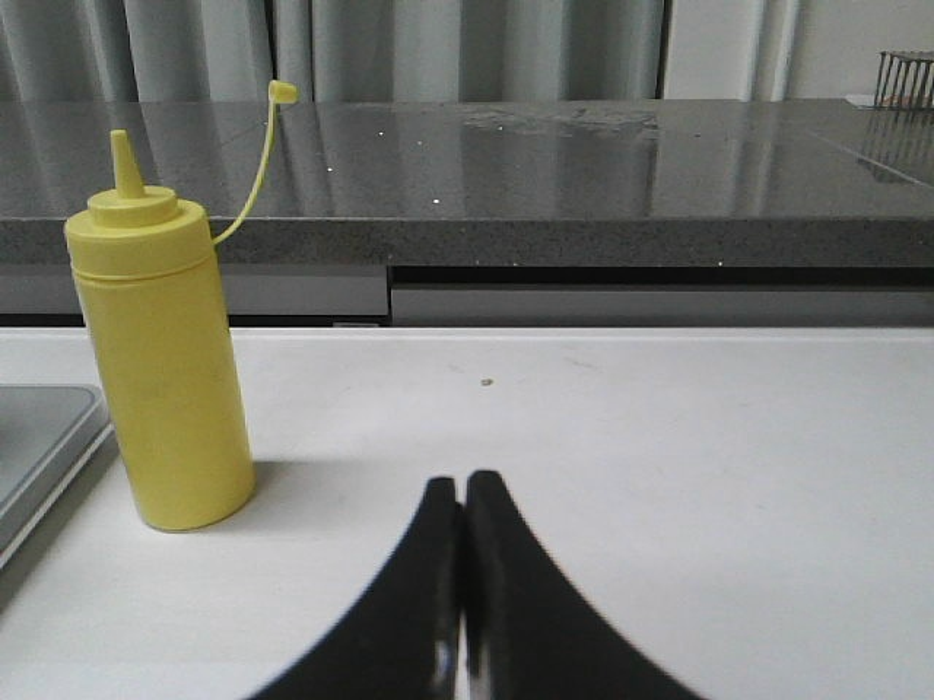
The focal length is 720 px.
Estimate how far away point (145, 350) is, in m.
0.33
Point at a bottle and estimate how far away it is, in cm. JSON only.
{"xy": [140, 247], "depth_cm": 31.1}
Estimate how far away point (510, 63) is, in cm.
114.5
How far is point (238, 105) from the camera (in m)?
1.06
